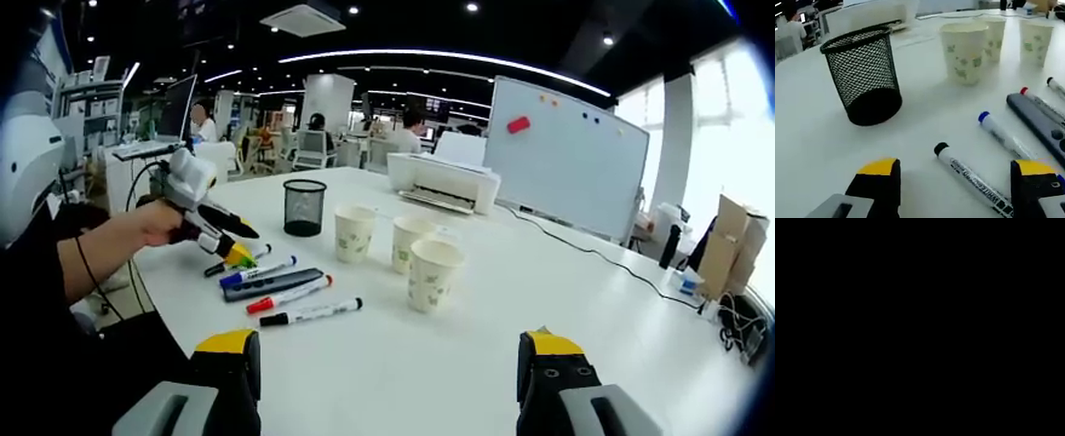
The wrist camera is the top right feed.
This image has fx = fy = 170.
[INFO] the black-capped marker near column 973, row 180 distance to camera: 11 centimetres.
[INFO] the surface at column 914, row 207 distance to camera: 11 centimetres.
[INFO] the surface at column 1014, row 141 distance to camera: 13 centimetres.
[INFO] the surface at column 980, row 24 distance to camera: 21 centimetres.
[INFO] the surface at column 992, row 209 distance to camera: 10 centimetres.
